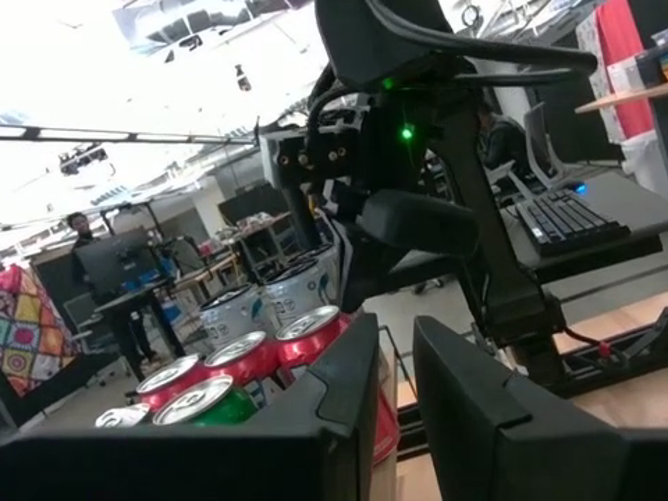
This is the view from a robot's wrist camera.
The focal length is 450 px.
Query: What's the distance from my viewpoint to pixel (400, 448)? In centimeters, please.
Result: Looks like 59.1 cm.
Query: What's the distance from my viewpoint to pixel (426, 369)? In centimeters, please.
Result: Looks like 9.0 cm.
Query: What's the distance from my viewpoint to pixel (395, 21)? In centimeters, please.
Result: Looks like 20.9 cm.
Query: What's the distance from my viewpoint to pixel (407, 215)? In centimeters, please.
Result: Looks like 23.6 cm.
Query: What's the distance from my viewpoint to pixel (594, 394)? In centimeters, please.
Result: Looks like 53.0 cm.
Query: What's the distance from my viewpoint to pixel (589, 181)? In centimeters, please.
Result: Looks like 123.7 cm.
